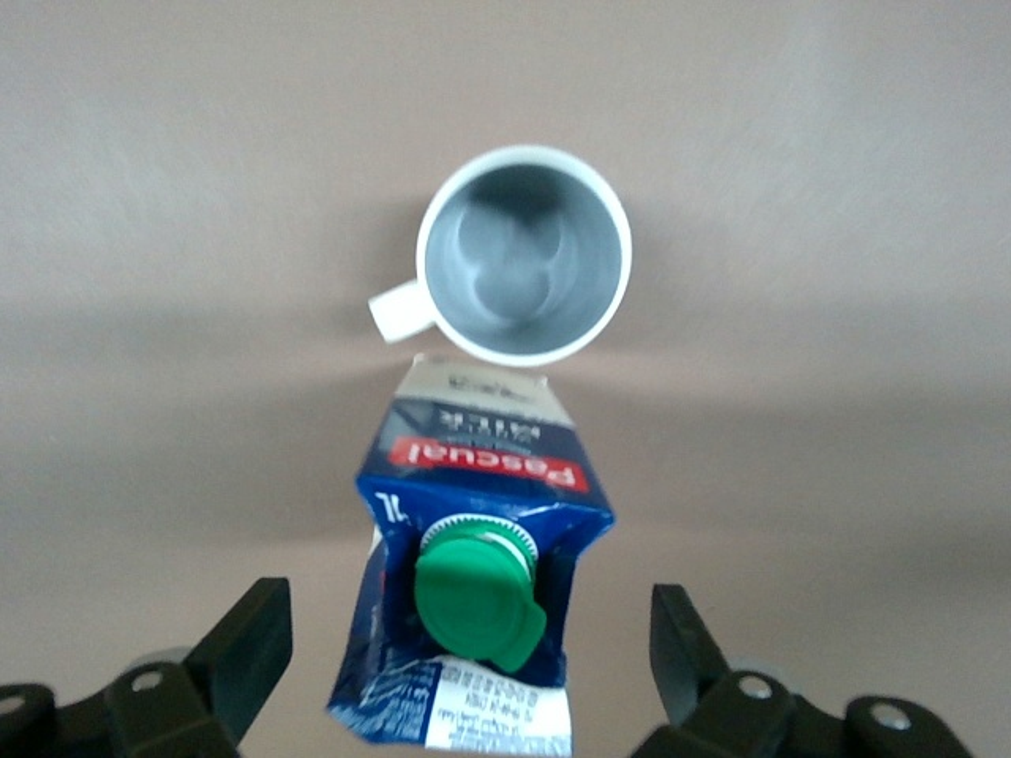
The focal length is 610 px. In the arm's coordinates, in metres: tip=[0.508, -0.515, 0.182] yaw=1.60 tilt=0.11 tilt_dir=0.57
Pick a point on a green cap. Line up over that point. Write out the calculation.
Green cap: pixel (476, 567)
Spot straight below the gripper: (472, 617)
Gap right in the image: about 0.002 m
Gap up in the image: about 0.018 m
Image right, in the arm's axes = (cos(yaw), sin(yaw)) = (cos(1.60), sin(1.60)) = (-0.029, 1.000)
Image up, in the arm's axes = (-sin(yaw), cos(yaw)) = (-1.000, -0.029)
Move = gap right * image right + gap up * image up = 0.002 * (-0.029, 1.000) + 0.018 * (-1.000, -0.029) = (-0.018, 0.001) m
Target = tip + move = (0.508, -0.515) + (-0.018, 0.001) = (0.490, -0.514) m
Length of the move = sqrt((-0.018)^2 + 0.001^2) = 0.018 m
Lined up before the move (within 0.02 m)? 0.018 < 0.02, so yes
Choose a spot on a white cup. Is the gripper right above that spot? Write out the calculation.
White cup: pixel (525, 237)
Spot straight below the gripper: (472, 617)
Gap right in the image: about 0.031 m
Gap up in the image: about 0.108 m
Image right, in the arm's axes = (cos(yaw), sin(yaw)) = (cos(1.60), sin(1.60)) = (-0.029, 1.000)
Image up, in the arm's axes = (-sin(yaw), cos(yaw)) = (-1.000, -0.029)
Move = gap right * image right + gap up * image up = 0.031 * (-0.029, 1.000) + 0.108 * (-1.000, -0.029) = (-0.109, 0.028) m
Target = tip + move = (0.508, -0.515) + (-0.109, 0.028) = (0.399, -0.487) m
Length of the move = sqrt((-0.109)^2 + 0.028^2) = 0.113 m
Lined up (within 0.02 m)? 0.113 >= 0.02, so no
